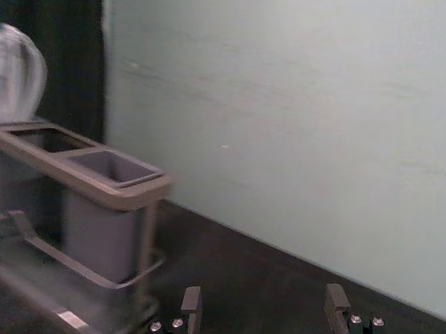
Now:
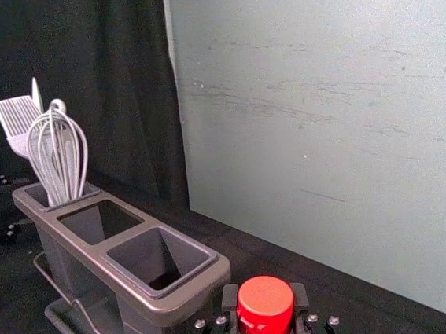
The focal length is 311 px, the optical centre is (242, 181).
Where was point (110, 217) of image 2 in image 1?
[56, 143]
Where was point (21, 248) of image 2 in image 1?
out of view
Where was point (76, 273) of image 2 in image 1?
[6, 197]
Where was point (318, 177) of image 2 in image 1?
[234, 166]
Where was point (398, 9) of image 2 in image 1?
[314, 34]
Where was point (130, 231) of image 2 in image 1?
[85, 150]
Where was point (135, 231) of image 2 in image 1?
[88, 150]
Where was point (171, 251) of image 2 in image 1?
[120, 169]
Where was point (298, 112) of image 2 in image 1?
[224, 105]
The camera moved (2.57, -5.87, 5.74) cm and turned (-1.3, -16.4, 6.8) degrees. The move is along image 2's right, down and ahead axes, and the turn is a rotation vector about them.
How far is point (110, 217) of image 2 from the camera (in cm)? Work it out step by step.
In image 1: (56, 143)
Lens distortion: small
With the camera's turn undone = (56, 143) rotated by (1.3, 16.4, -6.8) degrees = (158, 155)
Parallax in y = 155 - 217 = -62 px
Pixels from centre = 155 - 181 = -26 px
Depth = (focal length * move down - pixels from centre * move ahead) / parallax = (311 * (-5.87) - (-26) * 5.74) / (-62) = (-1825.57 - (-149.24)) / (-62) = -1676.33 / (-62) = 27.0 cm
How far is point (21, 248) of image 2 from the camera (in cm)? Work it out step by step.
In image 1: out of view, so can't triangulate
Estimated depth: about 47.4 cm
